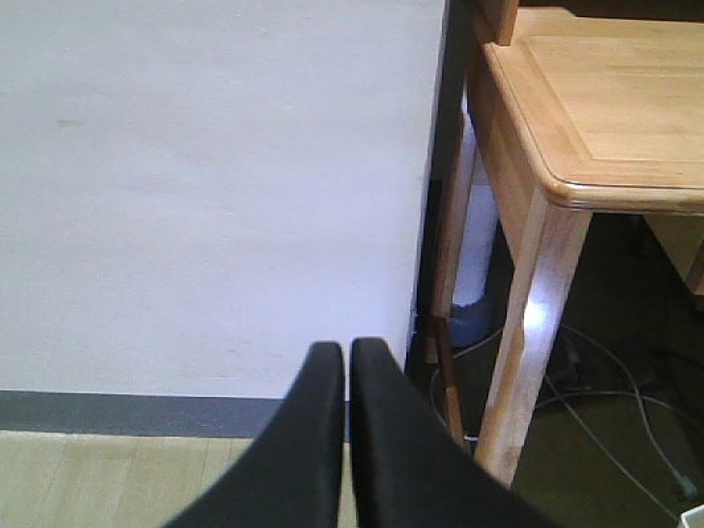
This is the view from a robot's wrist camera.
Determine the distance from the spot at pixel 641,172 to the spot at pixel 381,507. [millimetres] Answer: 523
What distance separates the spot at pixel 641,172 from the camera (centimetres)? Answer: 53.0
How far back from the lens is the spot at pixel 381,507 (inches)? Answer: 2.8
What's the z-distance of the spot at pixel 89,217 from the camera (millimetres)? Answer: 900
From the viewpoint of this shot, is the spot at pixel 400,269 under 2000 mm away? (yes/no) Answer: yes
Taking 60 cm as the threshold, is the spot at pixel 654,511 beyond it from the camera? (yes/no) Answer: yes
